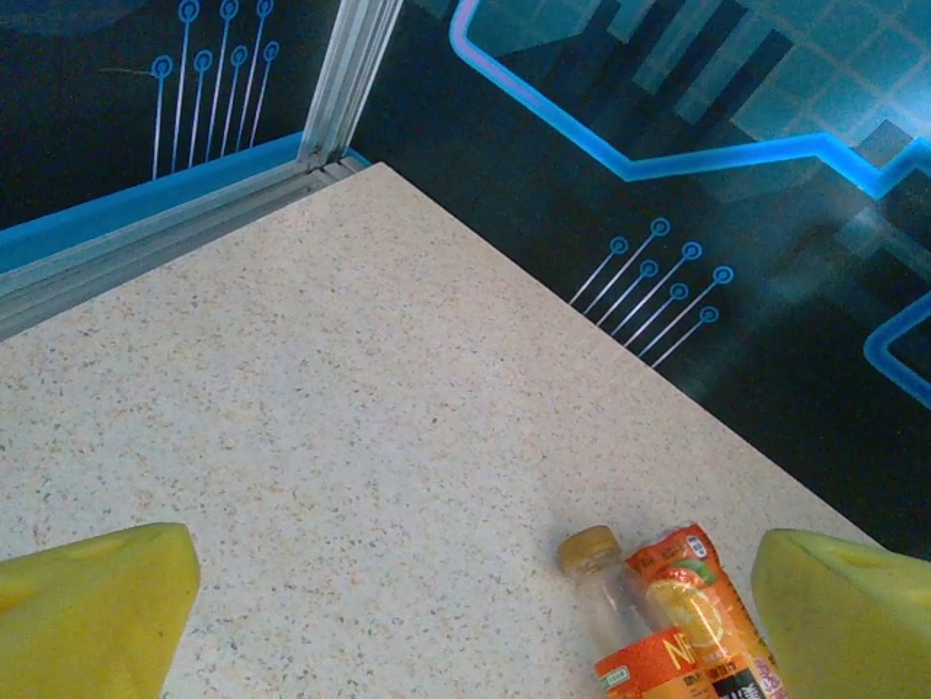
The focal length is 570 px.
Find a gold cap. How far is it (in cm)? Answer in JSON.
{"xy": [592, 542], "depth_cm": 36.6}
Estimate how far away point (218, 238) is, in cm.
45.9
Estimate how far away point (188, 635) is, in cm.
27.1
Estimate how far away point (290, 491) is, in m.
0.339
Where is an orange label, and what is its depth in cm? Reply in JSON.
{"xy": [658, 669], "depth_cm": 31.3}
